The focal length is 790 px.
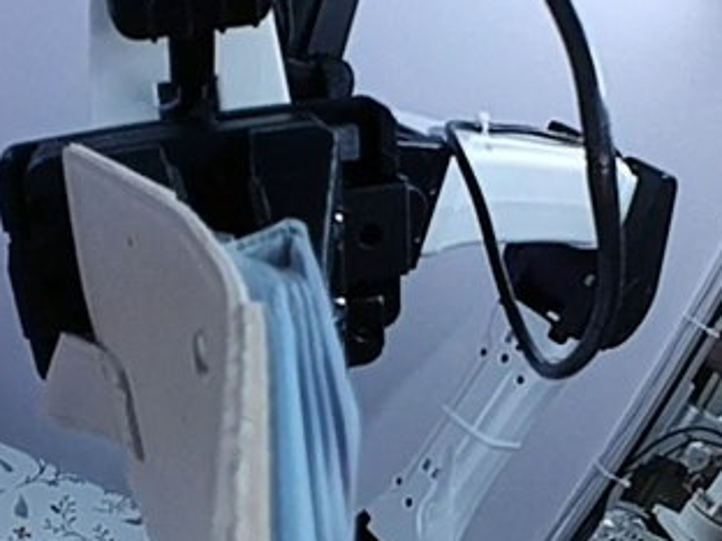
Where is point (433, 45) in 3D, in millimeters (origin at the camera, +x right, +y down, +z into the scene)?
(67, -202, 689)

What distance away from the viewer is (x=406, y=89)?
696 mm

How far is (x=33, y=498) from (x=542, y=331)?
44.4 cm

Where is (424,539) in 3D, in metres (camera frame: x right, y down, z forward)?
(0.045, 0.183, 0.515)

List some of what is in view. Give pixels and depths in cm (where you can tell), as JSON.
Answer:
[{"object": "light blue card", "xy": [313, 482], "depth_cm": 8.3}, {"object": "holder", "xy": [197, 482]}]

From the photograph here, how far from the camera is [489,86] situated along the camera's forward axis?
701 millimetres

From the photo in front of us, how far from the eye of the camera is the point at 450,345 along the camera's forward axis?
74.9 centimetres

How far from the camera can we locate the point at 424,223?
30.5 centimetres

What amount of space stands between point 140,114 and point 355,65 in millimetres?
513

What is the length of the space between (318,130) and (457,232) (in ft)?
0.613

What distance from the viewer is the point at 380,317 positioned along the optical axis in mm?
208

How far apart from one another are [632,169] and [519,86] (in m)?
0.270

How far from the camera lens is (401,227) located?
8.24 inches

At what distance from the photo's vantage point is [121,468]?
0.744 metres

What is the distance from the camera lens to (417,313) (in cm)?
74.0

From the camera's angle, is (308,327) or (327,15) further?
(327,15)

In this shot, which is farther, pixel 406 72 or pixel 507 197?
pixel 406 72
